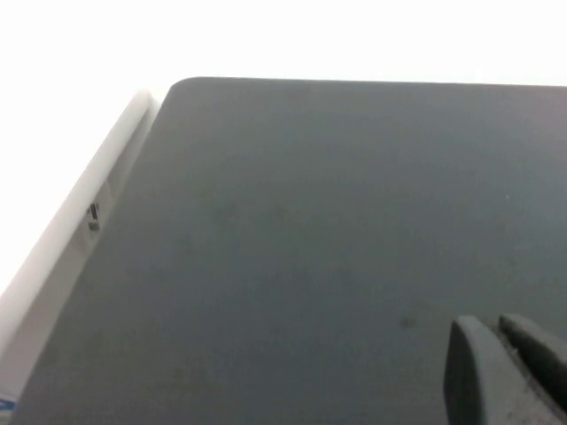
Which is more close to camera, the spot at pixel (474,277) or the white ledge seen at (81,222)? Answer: the spot at pixel (474,277)
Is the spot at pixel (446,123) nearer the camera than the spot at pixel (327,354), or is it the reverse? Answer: the spot at pixel (327,354)
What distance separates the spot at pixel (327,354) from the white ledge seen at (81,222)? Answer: 24.0 centimeters
